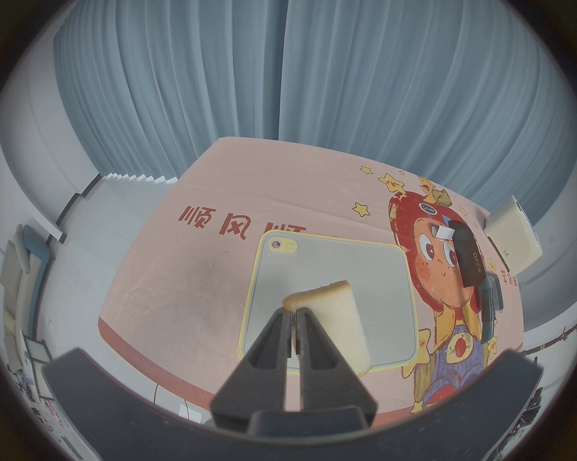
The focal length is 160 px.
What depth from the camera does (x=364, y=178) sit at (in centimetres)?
36.5

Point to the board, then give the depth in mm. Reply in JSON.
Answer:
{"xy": [385, 271], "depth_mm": 228}

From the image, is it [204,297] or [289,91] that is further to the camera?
[289,91]

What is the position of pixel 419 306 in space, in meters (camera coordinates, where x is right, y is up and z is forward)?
(0.218, -0.127, 0.196)

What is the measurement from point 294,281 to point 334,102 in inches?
36.80

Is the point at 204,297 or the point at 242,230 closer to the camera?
the point at 204,297

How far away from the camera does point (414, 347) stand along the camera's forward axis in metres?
0.160

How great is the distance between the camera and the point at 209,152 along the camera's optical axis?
0.396 metres

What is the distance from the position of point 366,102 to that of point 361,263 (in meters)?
0.865

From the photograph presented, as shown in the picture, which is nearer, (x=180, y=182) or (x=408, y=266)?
(x=408, y=266)

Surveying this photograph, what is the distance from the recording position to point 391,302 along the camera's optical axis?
7.87 inches

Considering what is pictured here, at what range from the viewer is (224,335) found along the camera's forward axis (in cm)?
17.0

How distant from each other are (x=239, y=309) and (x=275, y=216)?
0.161 meters

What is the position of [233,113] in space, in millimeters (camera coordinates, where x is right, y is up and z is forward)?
(-326, 708, 782)

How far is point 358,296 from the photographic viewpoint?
8.06 inches

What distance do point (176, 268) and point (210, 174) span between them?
0.229 m

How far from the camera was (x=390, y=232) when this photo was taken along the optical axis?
27.6 cm

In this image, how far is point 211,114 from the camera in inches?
31.91

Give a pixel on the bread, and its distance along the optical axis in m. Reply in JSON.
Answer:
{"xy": [334, 321], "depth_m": 0.084}
